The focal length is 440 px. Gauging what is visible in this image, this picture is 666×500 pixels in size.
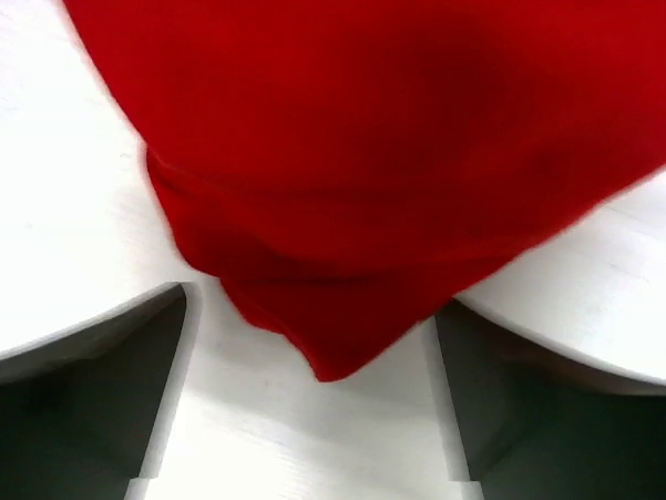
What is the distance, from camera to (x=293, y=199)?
0.464 feet

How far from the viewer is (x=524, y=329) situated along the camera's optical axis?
0.149 m

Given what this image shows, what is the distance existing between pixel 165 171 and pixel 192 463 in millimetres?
145

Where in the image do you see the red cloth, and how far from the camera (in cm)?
(327,344), 15.7 cm

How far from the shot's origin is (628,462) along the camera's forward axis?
2.19 inches

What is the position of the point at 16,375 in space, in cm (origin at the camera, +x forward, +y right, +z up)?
(7.2, -5.4, -2.1)

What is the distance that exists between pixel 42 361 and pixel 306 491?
0.157 meters

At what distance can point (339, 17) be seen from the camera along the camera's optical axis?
12.0 cm

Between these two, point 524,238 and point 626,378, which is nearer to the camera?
point 626,378

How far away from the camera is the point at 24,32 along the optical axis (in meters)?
0.136

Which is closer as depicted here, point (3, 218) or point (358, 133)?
point (358, 133)

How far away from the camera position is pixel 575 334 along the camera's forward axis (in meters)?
0.147

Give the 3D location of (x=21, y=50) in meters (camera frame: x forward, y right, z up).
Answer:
(0.138, -0.101, 0.065)

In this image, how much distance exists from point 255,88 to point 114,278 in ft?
0.313

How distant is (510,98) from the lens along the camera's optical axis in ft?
0.400

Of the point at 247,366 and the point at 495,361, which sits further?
the point at 247,366

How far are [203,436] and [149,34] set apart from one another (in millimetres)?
165

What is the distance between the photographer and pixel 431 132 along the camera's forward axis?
0.128m
